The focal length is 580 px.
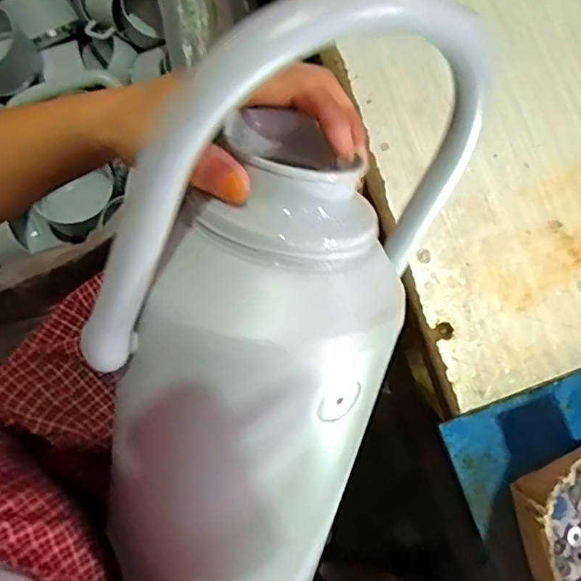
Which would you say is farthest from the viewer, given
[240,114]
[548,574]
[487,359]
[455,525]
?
[455,525]

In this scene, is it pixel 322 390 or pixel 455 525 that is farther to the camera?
pixel 455 525

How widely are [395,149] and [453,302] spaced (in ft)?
0.500

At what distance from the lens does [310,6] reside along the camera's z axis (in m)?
0.195

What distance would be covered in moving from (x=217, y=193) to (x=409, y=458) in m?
0.946

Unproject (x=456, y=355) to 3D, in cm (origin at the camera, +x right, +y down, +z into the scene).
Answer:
(14.6, 5.6, 49.7)

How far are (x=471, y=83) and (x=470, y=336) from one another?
28.5cm

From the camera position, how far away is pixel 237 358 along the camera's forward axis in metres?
0.269

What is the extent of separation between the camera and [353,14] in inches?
7.98

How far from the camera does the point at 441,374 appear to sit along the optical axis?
0.495 metres

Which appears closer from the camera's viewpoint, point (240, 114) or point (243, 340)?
point (243, 340)

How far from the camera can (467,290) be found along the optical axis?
1.665ft

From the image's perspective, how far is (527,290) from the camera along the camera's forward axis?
0.507m

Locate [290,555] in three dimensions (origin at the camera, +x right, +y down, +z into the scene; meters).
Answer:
(0.001, 0.162, 0.357)

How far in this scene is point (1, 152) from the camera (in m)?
0.355

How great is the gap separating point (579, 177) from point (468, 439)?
26.4cm

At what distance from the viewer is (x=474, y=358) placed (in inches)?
19.56

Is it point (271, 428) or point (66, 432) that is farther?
point (66, 432)

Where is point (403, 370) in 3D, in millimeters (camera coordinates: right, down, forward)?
(214, 150, 1080)

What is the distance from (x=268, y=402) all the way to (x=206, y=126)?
5.25 inches

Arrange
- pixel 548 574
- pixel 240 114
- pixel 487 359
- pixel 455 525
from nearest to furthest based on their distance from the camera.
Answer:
1. pixel 240 114
2. pixel 548 574
3. pixel 487 359
4. pixel 455 525

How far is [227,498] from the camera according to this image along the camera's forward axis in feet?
1.025

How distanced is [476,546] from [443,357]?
0.688 m
